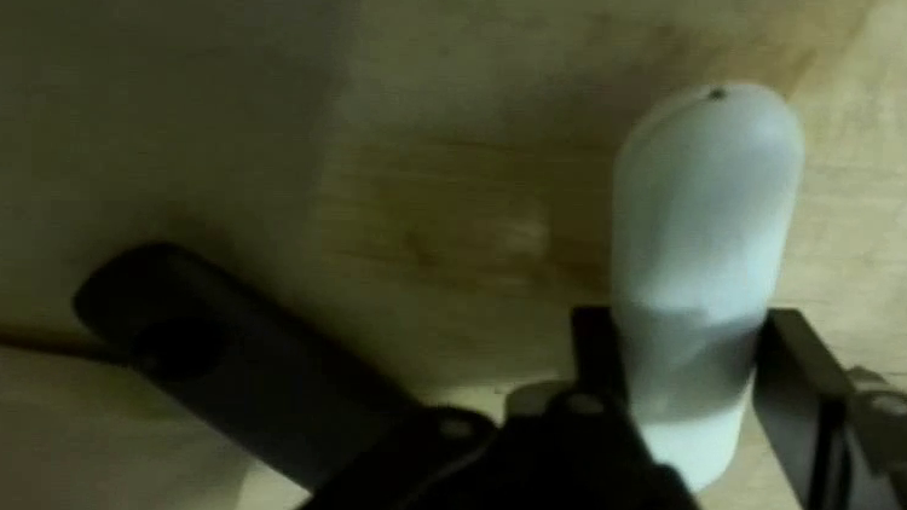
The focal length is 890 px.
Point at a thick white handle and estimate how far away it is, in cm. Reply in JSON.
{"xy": [711, 157], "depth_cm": 13.4}
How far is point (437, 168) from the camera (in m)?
0.15
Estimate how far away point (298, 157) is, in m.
0.14
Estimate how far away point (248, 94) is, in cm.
13.0
